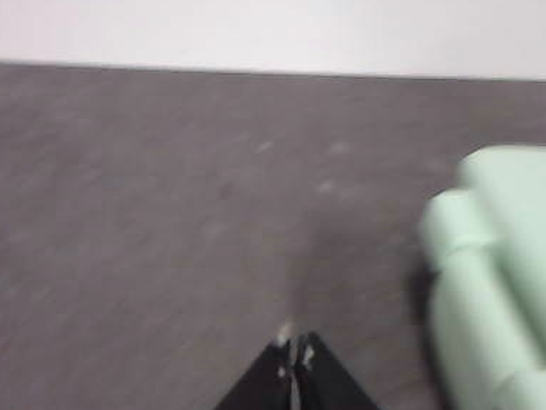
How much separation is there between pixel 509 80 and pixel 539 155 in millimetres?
413

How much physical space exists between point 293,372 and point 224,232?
332mm

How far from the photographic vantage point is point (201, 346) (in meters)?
0.341

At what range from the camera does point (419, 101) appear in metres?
0.658

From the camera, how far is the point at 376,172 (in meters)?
0.518

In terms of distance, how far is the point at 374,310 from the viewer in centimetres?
36.9

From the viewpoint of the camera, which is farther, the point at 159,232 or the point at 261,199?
the point at 261,199

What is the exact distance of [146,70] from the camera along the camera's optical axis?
70.9 centimetres

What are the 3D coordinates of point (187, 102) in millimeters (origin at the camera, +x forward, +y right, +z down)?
(632, -83, -99)

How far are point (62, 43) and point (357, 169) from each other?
37.0cm

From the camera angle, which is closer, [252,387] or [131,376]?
[252,387]

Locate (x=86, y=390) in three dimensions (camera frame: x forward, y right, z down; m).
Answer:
(0.313, -0.088, 0.088)

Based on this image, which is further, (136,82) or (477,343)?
(136,82)

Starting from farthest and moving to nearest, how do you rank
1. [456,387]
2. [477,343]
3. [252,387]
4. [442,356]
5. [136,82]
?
[136,82]
[442,356]
[456,387]
[477,343]
[252,387]

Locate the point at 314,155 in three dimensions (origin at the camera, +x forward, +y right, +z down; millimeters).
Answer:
(540, 35, -41)

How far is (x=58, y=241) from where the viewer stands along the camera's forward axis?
16.50 inches

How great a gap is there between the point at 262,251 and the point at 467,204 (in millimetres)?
147

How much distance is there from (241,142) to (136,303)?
8.74 inches

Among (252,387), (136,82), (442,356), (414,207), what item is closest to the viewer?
(252,387)

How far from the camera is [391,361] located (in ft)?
1.093

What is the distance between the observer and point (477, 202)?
31.5 cm

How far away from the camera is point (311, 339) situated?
0.118 meters

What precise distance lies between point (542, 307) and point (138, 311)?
213 millimetres
